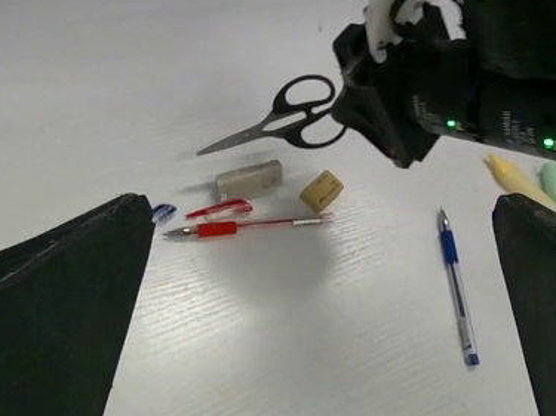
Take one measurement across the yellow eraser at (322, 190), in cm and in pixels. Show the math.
Real size ≈ 3.3 cm
Edge pixels: (308, 205), (335, 178)
Apparent size = sqrt((335 - 308)^2 + (205 - 178)^2) = 38 px
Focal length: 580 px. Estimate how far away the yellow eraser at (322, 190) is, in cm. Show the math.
Depth = focal length * real size / apparent size = 580 * 3.3 / 38 = 50.4 cm
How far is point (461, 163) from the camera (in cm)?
56.5
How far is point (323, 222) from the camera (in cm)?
47.9
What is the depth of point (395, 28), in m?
0.322
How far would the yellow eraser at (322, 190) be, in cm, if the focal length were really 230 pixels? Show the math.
Depth = focal length * real size / apparent size = 230 * 3.3 / 38 = 20.0 cm
